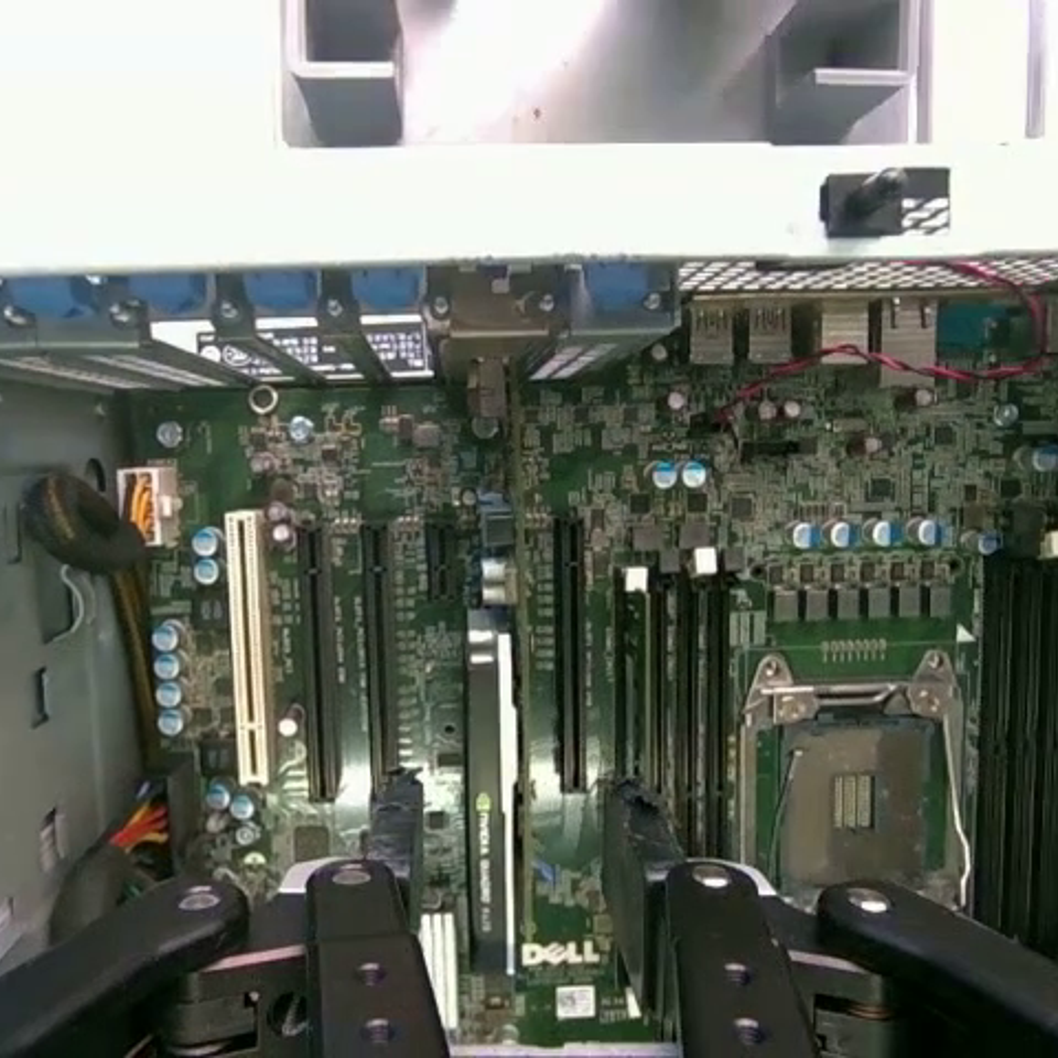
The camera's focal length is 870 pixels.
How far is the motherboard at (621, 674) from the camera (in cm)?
28.7
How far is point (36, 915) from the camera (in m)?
0.215
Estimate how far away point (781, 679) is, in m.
0.287
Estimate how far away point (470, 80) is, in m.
0.281
